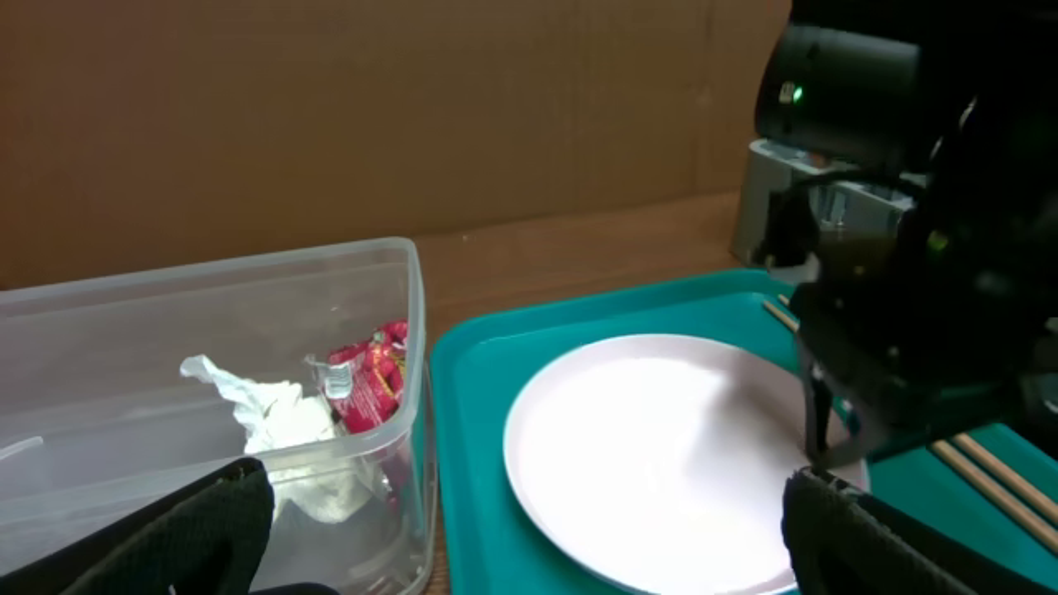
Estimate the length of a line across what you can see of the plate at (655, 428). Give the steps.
True size ≈ 15.7 cm
Edge pixels: (504, 461), (800, 466)
Size in pixels = sqrt((800 - 504)^2 + (466 - 461)^2) = 296 px
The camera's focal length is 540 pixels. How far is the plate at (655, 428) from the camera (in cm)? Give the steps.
Depth = focal length * true size / size in pixels = 540 * 15.7 / 296 = 28.6 cm
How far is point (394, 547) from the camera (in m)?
0.24
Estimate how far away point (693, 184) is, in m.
0.64
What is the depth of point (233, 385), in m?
0.30
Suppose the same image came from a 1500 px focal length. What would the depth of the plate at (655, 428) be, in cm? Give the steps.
Depth = focal length * true size / size in pixels = 1500 * 15.7 / 296 = 79.6 cm
